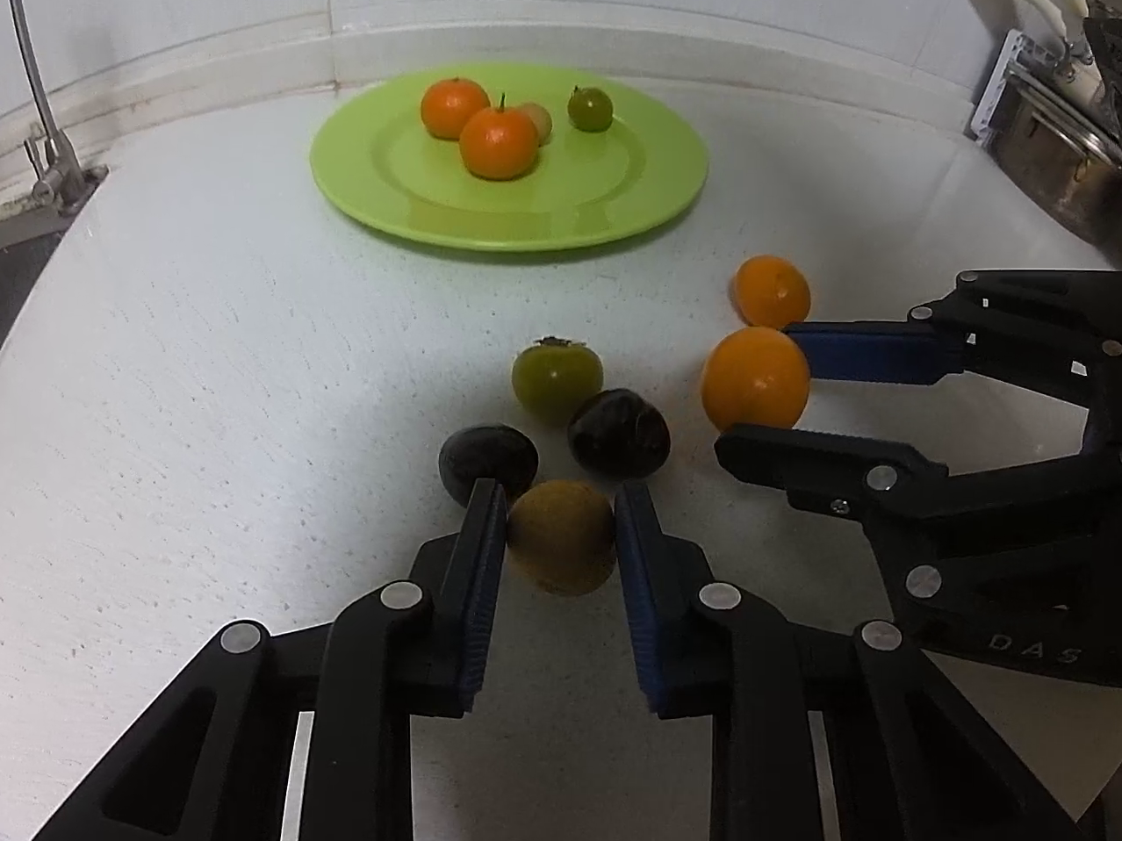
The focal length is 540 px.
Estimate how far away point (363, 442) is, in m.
0.170
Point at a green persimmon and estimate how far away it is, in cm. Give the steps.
Location: (557, 382)
Edge pixels: (523, 407), (587, 345)
Apparent span = sqrt((587 - 523)**2 + (407 - 345)**2) = 89 px
True span ~ 2.9 cm
Depth = focal length * true span / apparent span = 540 * 2.9 / 89 = 17.6 cm
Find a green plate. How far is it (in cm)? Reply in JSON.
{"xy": [408, 219], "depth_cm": 22.1}
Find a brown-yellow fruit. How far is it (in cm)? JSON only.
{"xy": [562, 537], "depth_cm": 11.6}
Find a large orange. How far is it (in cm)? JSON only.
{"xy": [755, 379], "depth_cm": 14.2}
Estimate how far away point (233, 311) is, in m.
0.202
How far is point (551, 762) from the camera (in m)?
0.111
